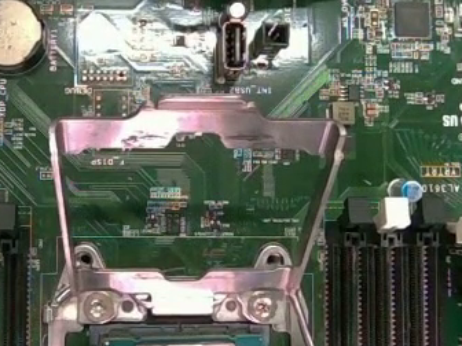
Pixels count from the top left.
What width must the gripper clear to close on the chip at (410, 13) in cm? Format: JSON
=> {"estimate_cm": 1.1}
Find the distance between the chip at (410, 13) and the camera. Report lengths in cm. Format: JSON
=> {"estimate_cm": 16.8}
How far is the chip at (410, 13) from the green motherboard at (388, 54) in cm? Format: JSON
=> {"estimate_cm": 1.5}
